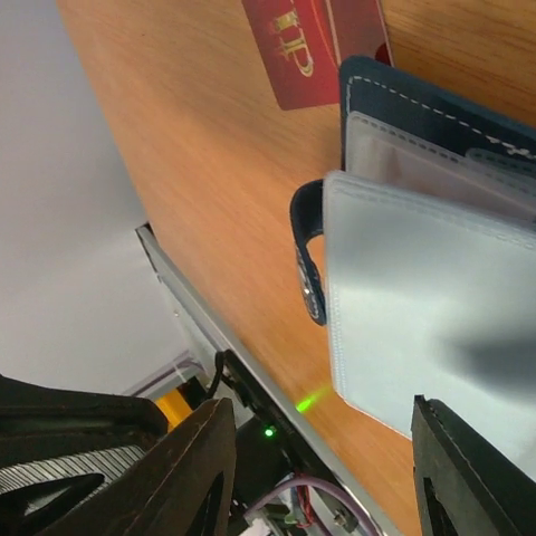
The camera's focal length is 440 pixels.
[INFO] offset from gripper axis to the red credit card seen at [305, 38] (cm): left 0.5, up 7.5
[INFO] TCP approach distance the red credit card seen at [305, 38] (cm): 5.6
